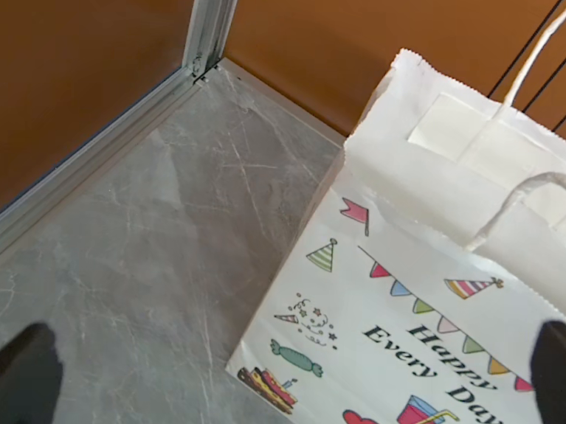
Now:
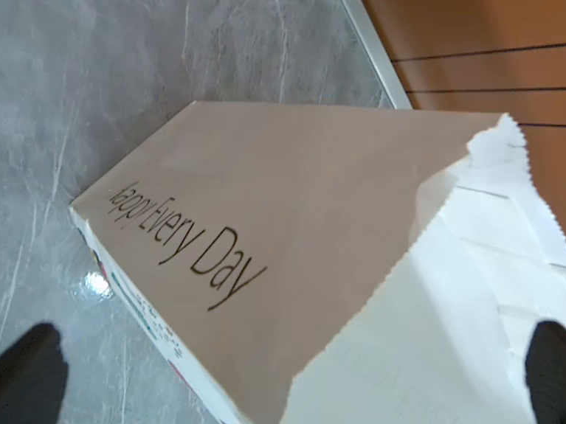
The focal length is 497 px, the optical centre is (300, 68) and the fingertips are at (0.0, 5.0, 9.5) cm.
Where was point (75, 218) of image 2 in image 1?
[233, 378]
